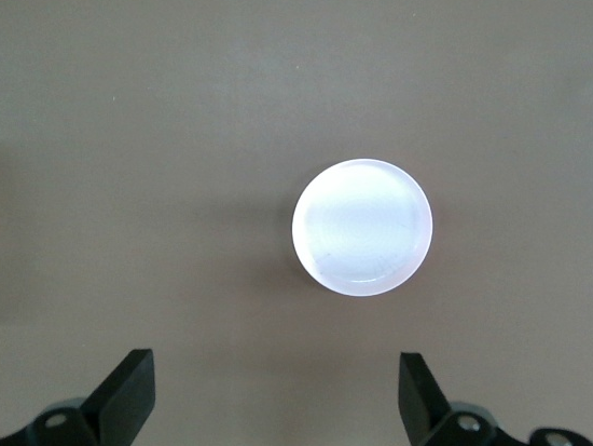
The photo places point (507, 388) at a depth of 61.0 centimeters.
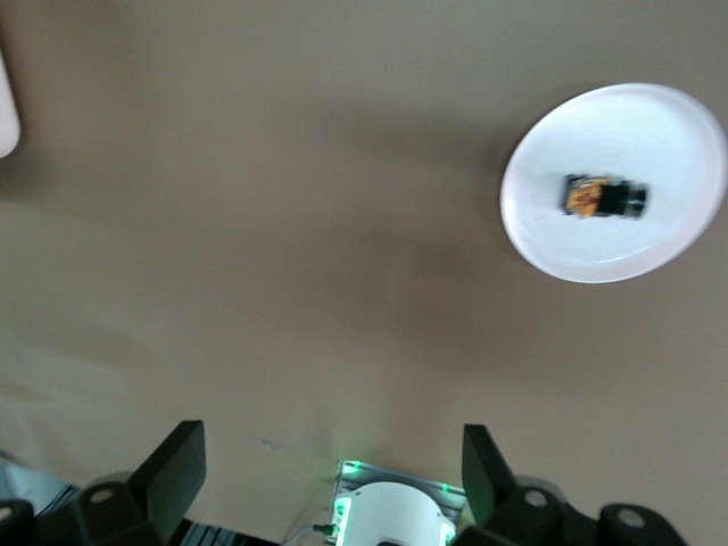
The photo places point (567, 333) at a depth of 49.2 centimeters.
